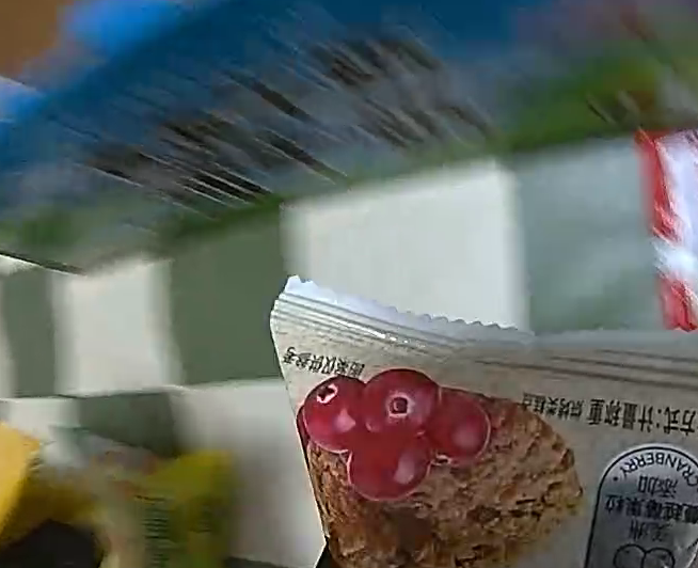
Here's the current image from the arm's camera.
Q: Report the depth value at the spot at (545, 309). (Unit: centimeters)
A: 19.9 cm
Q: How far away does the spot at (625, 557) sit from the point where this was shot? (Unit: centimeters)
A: 8.0 cm
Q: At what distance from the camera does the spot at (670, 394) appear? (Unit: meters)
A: 0.073 m
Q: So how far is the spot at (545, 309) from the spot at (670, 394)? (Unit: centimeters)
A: 12.8 cm
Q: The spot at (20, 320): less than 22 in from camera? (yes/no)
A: yes
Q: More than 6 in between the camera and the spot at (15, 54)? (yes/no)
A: yes
